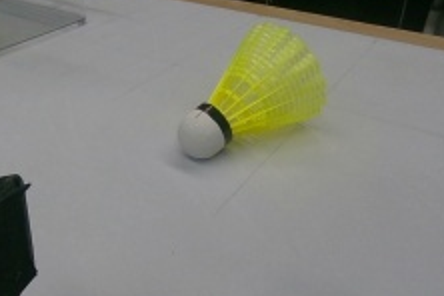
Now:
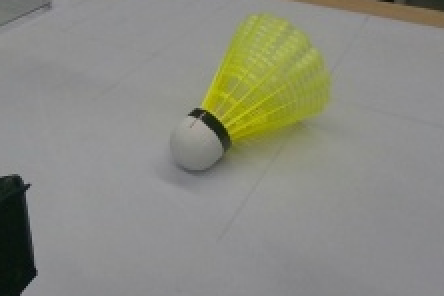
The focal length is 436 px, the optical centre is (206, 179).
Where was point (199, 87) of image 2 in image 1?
[209, 89]
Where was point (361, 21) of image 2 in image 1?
[369, 42]
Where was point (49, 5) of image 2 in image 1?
[83, 20]
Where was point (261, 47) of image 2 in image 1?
[262, 51]
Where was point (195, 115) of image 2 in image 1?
[201, 108]
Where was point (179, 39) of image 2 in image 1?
[197, 52]
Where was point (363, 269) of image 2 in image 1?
[343, 246]
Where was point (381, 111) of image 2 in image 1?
[378, 118]
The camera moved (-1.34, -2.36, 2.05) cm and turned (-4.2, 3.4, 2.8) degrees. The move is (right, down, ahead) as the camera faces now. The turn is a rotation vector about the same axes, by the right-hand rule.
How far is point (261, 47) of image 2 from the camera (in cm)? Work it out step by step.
Same point in image 1: (262, 51)
Lens distortion: small
Without the rotation = (262, 51) rotated by (4.2, -3.4, -2.8) degrees = (230, 14)
Parallax in y = 14 − 47 = -33 px
Pixels from centre = 14 − 179 = -165 px
Depth = (focal length × move down − pixels from centre × move ahead) ÷ parallax = (436 × (-2.36) − (-165) × 2.05) ÷ (-33) = (-1028.96 − (-338.25)) ÷ (-33) = -690.71 ÷ (-33) = 20.9 cm
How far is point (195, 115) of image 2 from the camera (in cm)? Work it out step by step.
Same point in image 1: (201, 108)
Lens distortion: small
Without the rotation = (201, 108) rotated by (4.2, -3.4, -2.8) degrees = (170, 75)
Parallax in y = 75 − 115 = -40 px
Pixels from centre = 75 − 179 = -104 px
Depth = (focal length × move down − pixels from centre × move ahead) ÷ parallax = (436 × (-2.36) − (-104) × 2.05) ÷ (-40) = (-1028.96 − (-213.2)) ÷ (-40) = -815.76 ÷ (-40) = 20.4 cm
